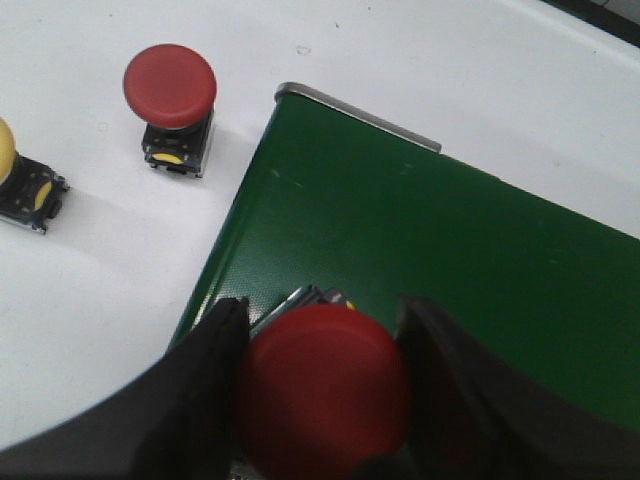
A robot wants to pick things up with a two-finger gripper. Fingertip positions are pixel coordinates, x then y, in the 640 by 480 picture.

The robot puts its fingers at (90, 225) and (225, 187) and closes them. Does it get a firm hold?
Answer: No

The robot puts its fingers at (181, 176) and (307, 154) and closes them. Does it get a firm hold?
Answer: No

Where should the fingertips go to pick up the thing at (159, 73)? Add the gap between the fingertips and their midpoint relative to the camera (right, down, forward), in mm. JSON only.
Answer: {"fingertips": [[109, 125], [240, 104]], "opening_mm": 62, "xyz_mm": [-70, -50, 239]}

